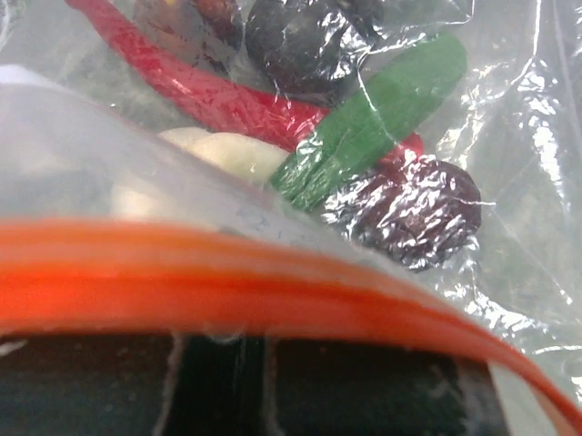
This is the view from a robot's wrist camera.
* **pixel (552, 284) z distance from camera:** 17.7 cm
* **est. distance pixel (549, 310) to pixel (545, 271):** 2.0 cm
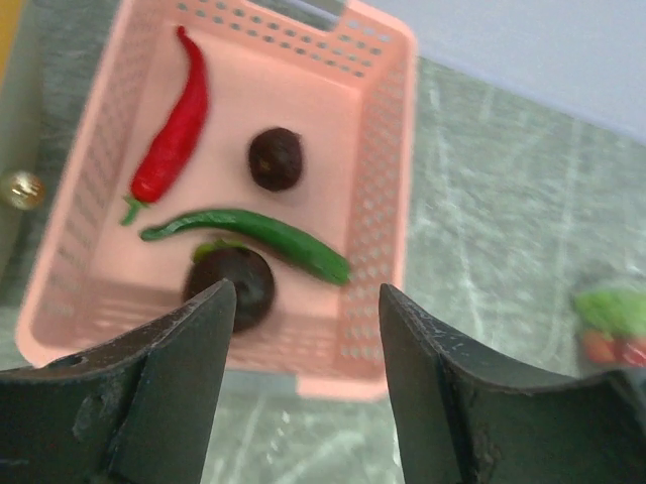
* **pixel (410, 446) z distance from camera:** 9.8 cm
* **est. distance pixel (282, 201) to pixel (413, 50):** 16.4 cm
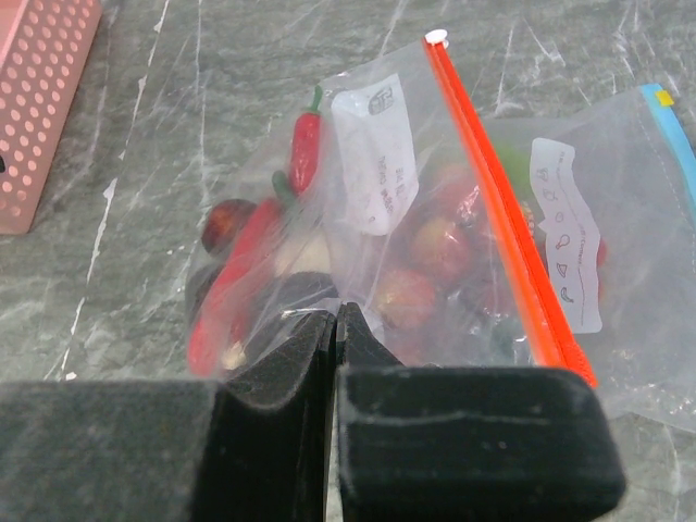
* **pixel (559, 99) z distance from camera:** 36.8 cm
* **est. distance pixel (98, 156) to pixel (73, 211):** 5.8 cm
